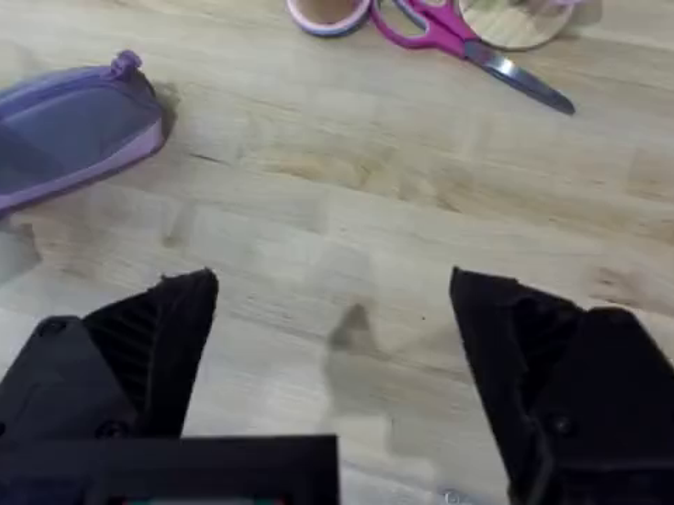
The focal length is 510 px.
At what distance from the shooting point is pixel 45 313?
1.538ft

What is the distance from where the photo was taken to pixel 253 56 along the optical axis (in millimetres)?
490

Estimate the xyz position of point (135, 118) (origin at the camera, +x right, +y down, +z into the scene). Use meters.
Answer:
(-0.177, -0.118, 0.446)

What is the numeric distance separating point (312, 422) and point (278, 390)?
0.126ft

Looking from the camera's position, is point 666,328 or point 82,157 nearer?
point 666,328

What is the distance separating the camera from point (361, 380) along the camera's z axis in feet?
1.40

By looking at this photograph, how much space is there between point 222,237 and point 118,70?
0.527 feet

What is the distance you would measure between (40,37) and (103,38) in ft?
0.23

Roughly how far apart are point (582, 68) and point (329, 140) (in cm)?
23.0

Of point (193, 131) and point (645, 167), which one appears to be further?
point (193, 131)

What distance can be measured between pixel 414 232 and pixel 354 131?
0.355 ft

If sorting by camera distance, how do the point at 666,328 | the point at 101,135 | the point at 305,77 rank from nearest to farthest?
1. the point at 666,328
2. the point at 101,135
3. the point at 305,77

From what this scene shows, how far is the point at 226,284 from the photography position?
45.4 cm

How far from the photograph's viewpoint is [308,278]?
44.6 centimetres

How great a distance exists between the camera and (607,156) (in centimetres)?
43.4

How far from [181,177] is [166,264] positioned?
0.08 metres

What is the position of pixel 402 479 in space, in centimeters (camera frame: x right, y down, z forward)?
(5.1, 17.9, 40.8)

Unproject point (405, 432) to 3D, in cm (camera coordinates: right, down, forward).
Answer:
(5.4, 14.5, 41.4)

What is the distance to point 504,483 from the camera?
39.9cm

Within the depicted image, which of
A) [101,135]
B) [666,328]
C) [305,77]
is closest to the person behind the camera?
[666,328]

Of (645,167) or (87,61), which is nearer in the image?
(645,167)

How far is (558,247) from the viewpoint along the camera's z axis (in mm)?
426

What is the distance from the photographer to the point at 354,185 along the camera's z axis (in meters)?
0.46
